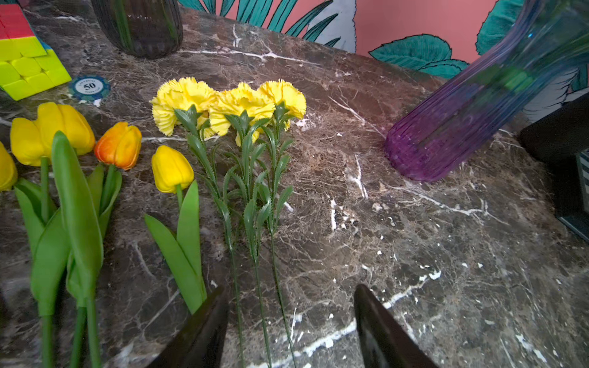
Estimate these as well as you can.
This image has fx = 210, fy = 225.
- If a robot that mixes up left and right were told to grab the one on the right in this view, which of the yellow carnation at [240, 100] or the poker chip at [89, 87] would it grab?
- The poker chip
- If the gripper shifted slightly left, as seen from its camera, would its distance to the yellow carnation become smaller or larger?
- Smaller
